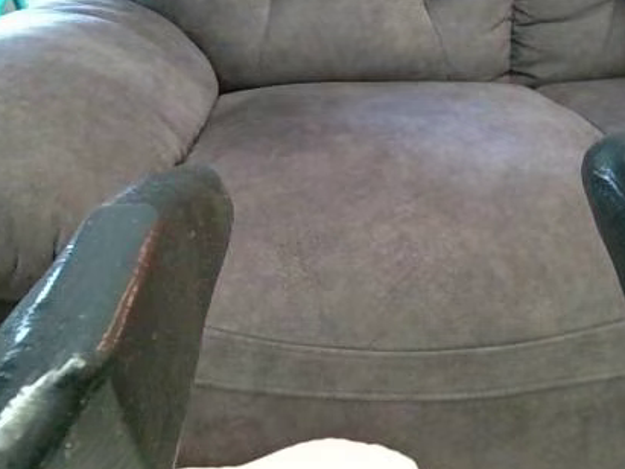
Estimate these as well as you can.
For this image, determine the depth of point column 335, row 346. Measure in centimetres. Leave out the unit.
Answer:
47.2
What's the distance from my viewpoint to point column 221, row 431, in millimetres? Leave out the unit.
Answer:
489
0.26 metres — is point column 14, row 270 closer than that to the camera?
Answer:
No
